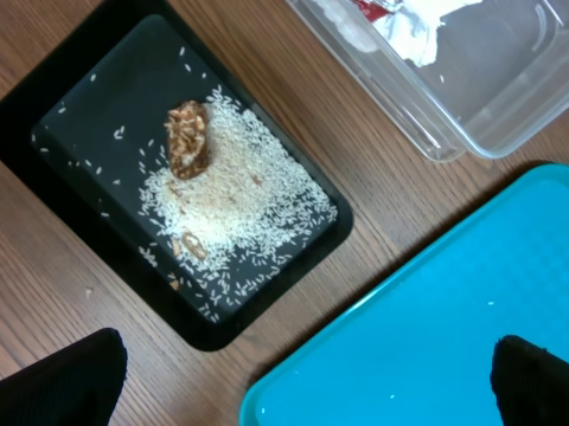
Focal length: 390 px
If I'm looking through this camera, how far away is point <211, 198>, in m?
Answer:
0.360 metres
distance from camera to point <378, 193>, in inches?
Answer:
14.1 inches
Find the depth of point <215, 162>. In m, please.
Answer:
0.355 metres
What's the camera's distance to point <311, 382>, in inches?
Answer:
14.9 inches
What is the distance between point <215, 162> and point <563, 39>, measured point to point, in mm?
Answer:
339 millimetres
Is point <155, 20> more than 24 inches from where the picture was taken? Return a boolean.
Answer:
false
